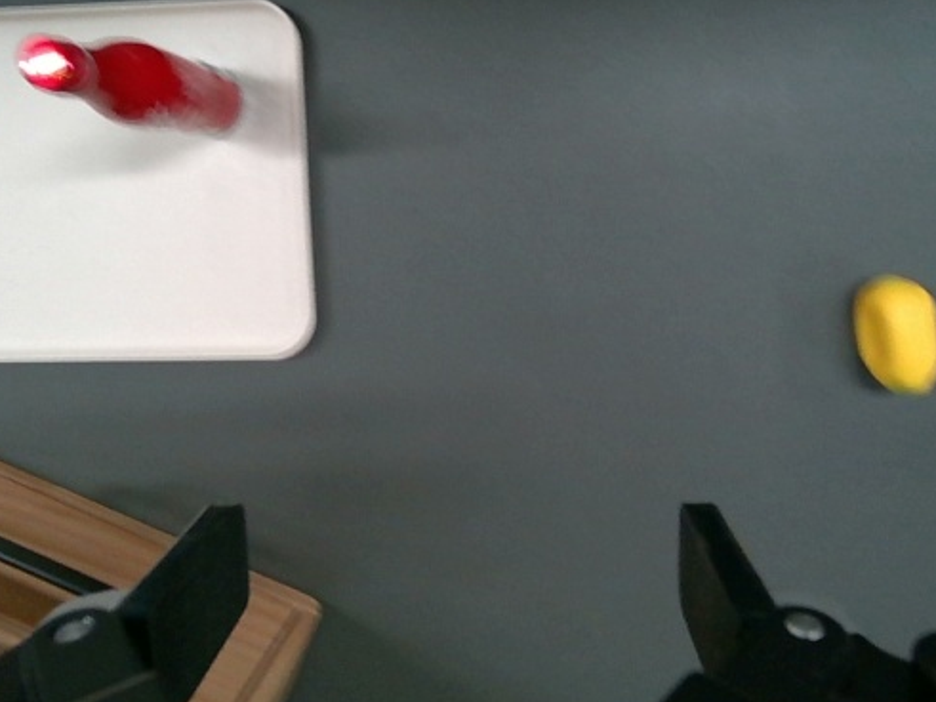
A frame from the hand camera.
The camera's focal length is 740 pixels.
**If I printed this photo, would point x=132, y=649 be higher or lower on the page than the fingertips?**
Point x=132, y=649 is lower in the photo.

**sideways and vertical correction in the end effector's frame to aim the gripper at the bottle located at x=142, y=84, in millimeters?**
Move 196 millimeters left and 122 millimeters up.

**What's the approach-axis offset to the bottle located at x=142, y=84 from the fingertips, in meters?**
Roughly 0.278 meters ahead of the tips.

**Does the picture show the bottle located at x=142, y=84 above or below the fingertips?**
The bottle located at x=142, y=84 appears above the fingertips in the picture.

